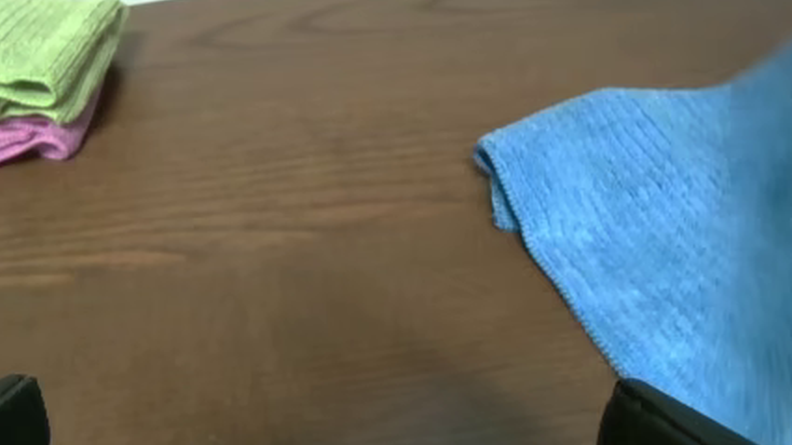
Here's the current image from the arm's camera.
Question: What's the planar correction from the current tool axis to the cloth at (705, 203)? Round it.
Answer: right: 20cm and down: 7cm

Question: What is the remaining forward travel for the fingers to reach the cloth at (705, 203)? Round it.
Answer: 21cm

